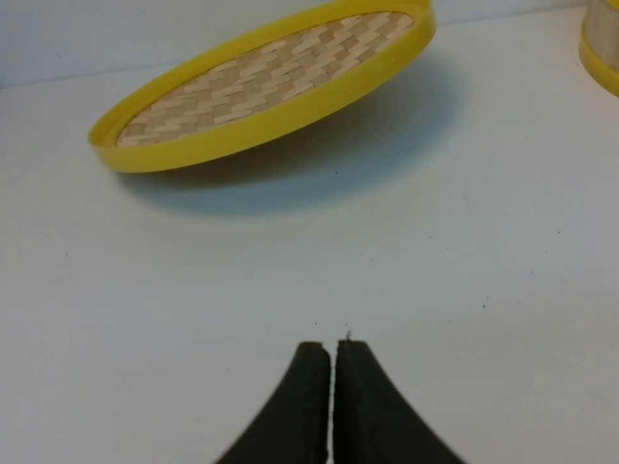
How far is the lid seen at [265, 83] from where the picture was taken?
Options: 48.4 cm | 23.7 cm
48.4 cm
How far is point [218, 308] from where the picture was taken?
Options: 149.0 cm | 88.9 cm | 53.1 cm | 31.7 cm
31.7 cm
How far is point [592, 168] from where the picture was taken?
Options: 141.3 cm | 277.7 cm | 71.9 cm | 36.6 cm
36.6 cm
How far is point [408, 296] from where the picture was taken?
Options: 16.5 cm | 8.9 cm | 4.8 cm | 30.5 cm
30.5 cm
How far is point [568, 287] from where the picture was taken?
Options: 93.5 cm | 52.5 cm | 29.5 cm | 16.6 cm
29.5 cm
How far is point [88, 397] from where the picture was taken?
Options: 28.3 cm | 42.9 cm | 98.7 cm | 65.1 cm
28.3 cm
